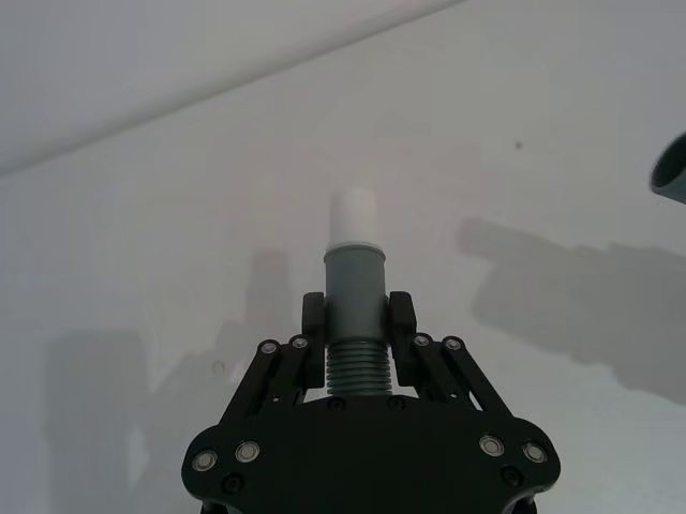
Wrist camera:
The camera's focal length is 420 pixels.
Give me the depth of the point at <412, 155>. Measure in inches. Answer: It's roughly 10 inches from the lens.
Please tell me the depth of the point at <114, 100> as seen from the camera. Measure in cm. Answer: 29 centimeters.
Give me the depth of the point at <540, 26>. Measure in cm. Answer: Roughly 31 centimeters.
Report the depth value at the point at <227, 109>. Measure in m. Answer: Its depth is about 0.29 meters.
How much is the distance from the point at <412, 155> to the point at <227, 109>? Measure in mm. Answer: Roughly 130 millimeters in a straight line.
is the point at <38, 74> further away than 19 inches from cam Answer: no
